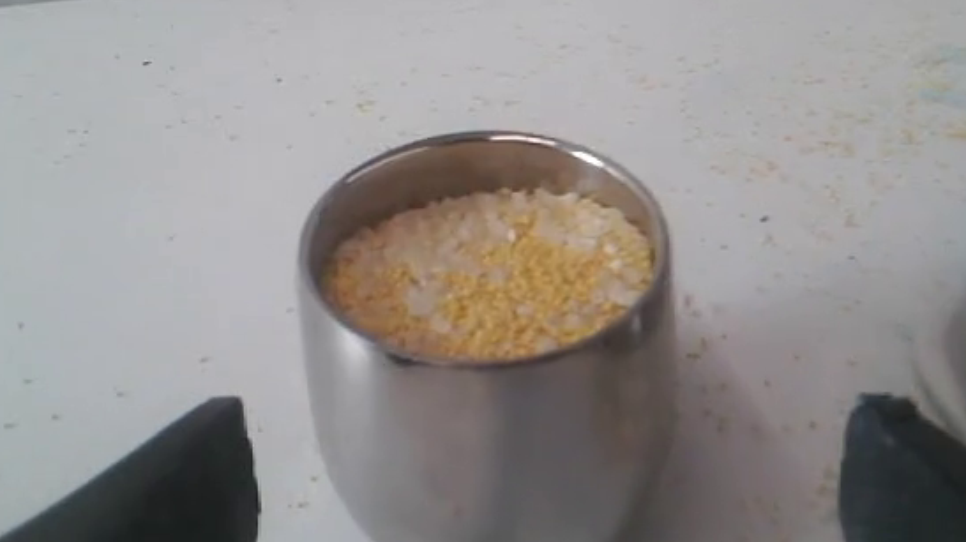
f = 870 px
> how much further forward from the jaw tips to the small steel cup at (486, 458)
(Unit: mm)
18 mm
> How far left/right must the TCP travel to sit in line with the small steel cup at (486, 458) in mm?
10 mm to the left
